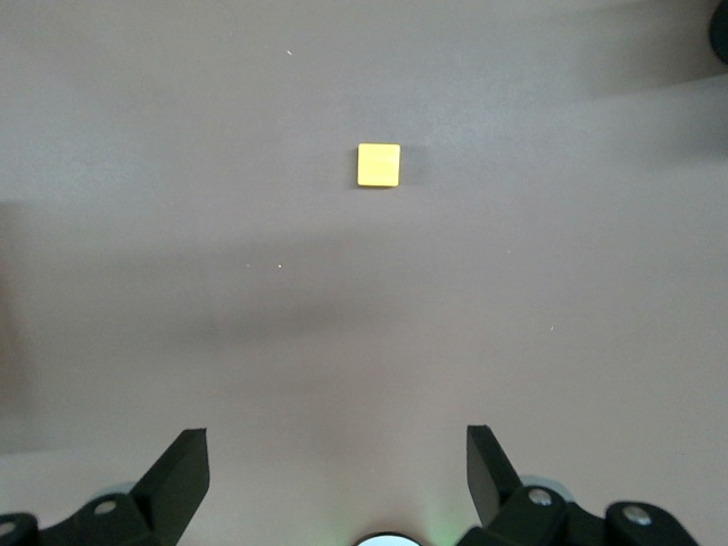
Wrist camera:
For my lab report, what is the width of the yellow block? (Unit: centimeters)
4.8 centimeters
